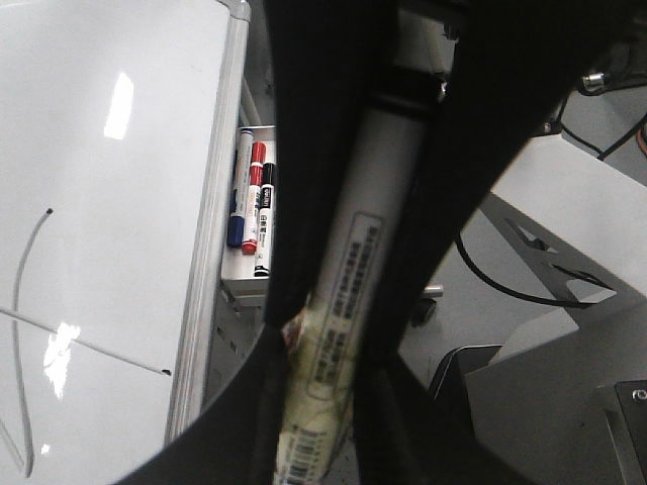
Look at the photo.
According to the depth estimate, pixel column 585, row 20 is 7.1 cm from the camera.
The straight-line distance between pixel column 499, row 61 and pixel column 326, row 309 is 5.2 cm.
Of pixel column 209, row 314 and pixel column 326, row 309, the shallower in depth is pixel column 326, row 309.
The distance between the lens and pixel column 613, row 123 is 142.8 cm.
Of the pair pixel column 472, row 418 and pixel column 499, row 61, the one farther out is pixel column 472, row 418.
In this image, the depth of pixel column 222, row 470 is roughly 6.3 cm.
